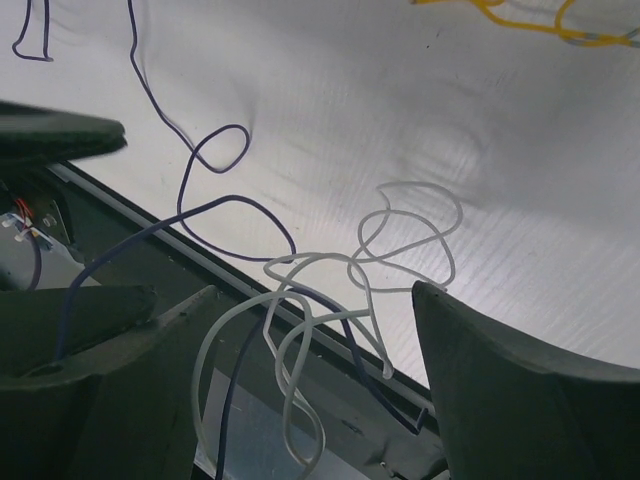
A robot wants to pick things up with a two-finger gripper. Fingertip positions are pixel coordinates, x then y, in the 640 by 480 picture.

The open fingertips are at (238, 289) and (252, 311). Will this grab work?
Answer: Yes

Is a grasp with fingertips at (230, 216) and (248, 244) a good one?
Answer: No

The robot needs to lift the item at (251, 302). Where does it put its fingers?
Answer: [[270, 277], [288, 303]]

